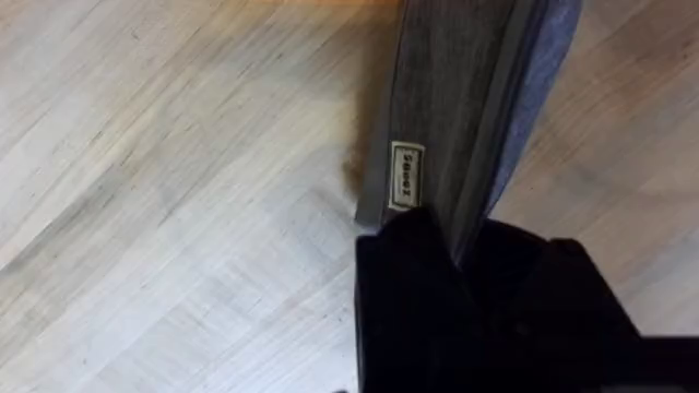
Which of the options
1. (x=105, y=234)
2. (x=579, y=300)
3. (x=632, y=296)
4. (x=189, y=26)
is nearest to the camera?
(x=579, y=300)

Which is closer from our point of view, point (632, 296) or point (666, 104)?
point (666, 104)

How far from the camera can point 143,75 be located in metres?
0.234

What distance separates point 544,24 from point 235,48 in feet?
0.535

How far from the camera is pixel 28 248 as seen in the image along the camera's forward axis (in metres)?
0.255

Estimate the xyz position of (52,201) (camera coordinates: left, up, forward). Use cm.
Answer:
(18.4, 0.0, 24.9)

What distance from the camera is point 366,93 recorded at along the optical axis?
0.241 meters

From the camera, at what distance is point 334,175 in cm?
25.1

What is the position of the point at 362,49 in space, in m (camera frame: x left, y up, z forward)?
(-0.009, 0.089, 0.235)

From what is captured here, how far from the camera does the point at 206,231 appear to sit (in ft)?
0.840

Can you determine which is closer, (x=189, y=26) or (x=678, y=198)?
(x=189, y=26)

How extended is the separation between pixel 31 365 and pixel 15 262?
7.5 cm

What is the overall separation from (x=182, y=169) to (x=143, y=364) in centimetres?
14.1

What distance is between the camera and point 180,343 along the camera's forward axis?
0.273 m

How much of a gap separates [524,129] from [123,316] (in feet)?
0.879

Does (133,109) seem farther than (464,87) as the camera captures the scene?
Yes

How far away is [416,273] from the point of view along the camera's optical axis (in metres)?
0.147

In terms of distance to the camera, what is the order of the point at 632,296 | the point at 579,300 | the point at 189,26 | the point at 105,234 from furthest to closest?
the point at 632,296 → the point at 105,234 → the point at 189,26 → the point at 579,300

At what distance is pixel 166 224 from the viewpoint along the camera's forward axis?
254 millimetres

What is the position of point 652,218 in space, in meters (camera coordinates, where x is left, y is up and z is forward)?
(-0.204, -0.012, 0.265)

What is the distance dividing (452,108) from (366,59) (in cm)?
8.4

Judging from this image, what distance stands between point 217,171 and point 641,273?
29.2 cm

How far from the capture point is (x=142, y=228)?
25.4 cm
